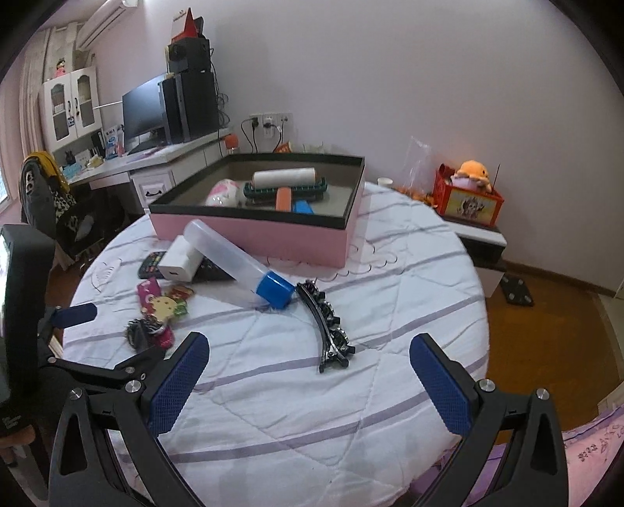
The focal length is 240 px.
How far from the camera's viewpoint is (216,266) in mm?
238

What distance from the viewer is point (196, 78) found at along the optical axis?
80.1cm

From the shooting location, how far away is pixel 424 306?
20.1 centimetres

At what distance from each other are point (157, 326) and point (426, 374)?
0.210 m

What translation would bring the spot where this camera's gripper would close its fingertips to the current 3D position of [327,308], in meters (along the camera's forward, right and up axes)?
(0.067, 0.016, 0.002)

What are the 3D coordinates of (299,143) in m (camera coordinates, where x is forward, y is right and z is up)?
(1.139, -0.043, 0.645)

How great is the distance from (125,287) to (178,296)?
9.2 cm

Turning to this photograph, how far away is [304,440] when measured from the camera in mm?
121

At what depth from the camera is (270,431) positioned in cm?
12.6

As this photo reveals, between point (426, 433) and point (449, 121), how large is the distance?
1.210 metres

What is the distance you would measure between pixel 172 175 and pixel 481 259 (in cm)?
140.3

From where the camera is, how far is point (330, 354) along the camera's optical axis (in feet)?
0.542

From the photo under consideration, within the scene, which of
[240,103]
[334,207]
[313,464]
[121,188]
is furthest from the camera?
[121,188]

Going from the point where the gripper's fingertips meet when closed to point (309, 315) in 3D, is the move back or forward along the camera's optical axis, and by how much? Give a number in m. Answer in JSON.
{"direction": "forward", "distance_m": 0.073}

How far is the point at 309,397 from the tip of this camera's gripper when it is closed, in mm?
54

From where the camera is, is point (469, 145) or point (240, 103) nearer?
point (469, 145)

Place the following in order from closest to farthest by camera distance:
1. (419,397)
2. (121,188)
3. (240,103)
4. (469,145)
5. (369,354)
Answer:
1. (419,397)
2. (369,354)
3. (469,145)
4. (240,103)
5. (121,188)

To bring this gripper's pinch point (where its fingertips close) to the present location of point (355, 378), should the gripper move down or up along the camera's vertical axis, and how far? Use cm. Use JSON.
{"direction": "down", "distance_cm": 4.2}

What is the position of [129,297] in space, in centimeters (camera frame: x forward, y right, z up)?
(22.0, -20.5, -3.5)

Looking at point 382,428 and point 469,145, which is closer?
point 382,428

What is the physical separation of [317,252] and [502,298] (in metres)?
1.404

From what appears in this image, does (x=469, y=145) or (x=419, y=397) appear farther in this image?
(x=469, y=145)

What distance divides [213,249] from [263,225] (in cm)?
5.8

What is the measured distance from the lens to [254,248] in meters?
0.266

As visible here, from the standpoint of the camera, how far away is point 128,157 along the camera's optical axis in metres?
1.038

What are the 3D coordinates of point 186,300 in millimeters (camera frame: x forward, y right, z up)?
(219, -122, -34)

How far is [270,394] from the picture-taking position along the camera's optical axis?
0.147 m
